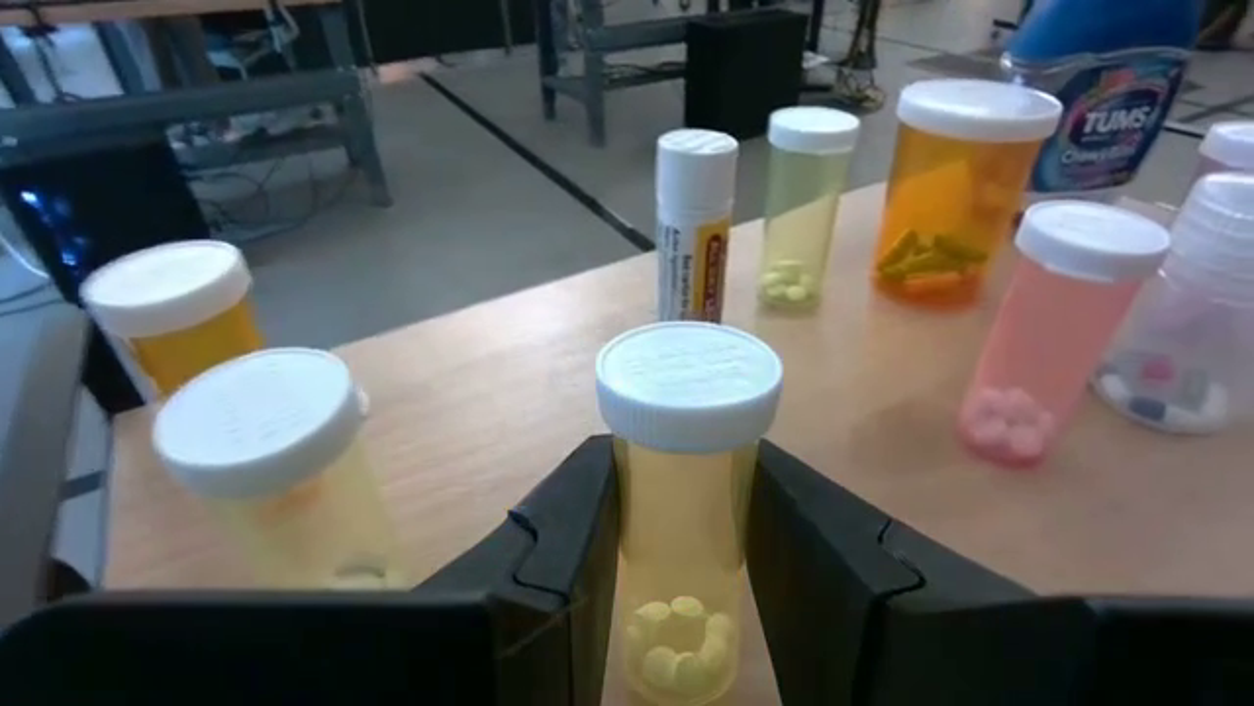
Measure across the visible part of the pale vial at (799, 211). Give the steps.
True size ≈ 6.8 cm
Edge pixels: (783, 313), (817, 106)
Size in the image = √((817 − 783)² + (313 − 106)²) = 210 px
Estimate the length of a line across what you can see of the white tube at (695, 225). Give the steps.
True size ≈ 1.7 cm
Edge pixels: (657, 222), (729, 229)
Size in the image = √((729 − 657)² + (229 − 222)²) = 72 px
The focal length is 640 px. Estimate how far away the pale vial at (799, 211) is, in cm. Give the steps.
Depth = focal length × true size / size in the image = 640 × 6.8 / 210 = 20.7 cm
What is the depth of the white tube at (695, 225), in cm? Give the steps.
Depth = focal length × true size / size in the image = 640 × 1.7 / 72 = 15.1 cm
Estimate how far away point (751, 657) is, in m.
0.121
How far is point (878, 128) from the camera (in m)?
3.302
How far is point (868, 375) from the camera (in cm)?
19.2
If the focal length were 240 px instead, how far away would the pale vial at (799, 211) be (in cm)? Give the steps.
Depth = focal length × true size / size in the image = 240 × 6.8 / 210 = 7.8 cm
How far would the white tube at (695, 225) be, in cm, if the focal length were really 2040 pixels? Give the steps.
Depth = focal length × true size / size in the image = 2040 × 1.7 / 72 = 48.2 cm
